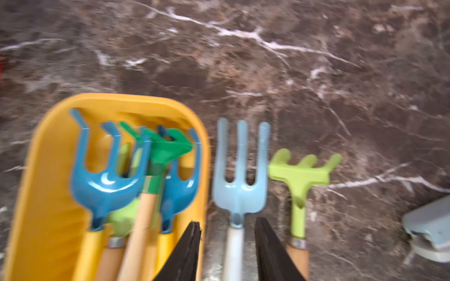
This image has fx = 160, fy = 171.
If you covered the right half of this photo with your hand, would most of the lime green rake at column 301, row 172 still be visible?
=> no
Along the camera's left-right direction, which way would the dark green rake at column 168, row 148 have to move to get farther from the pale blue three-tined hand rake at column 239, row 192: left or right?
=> left
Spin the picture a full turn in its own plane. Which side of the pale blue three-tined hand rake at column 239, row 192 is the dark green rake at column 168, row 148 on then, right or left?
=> left
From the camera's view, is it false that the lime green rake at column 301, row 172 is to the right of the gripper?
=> no
